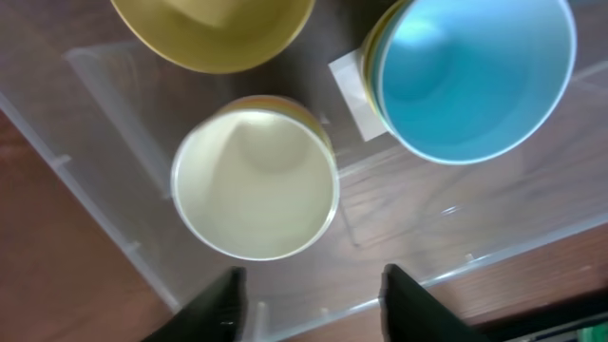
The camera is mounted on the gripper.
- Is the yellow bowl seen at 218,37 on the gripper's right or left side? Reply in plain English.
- Compared with the jaws, the yellow bowl seen at 218,37 is off to the left.
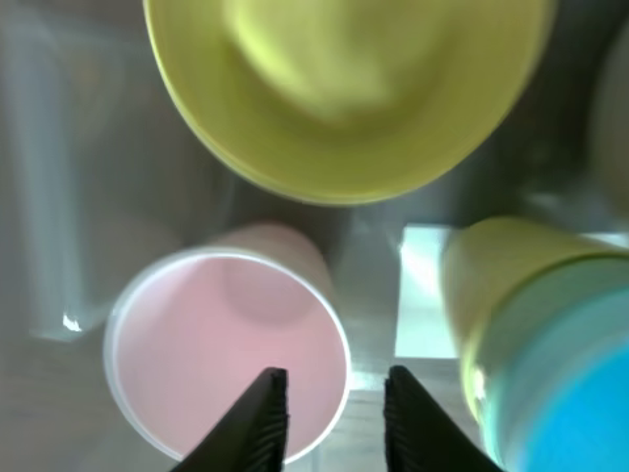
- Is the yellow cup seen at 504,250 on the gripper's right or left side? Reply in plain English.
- Compared with the jaws, the yellow cup seen at 504,250 is off to the right.
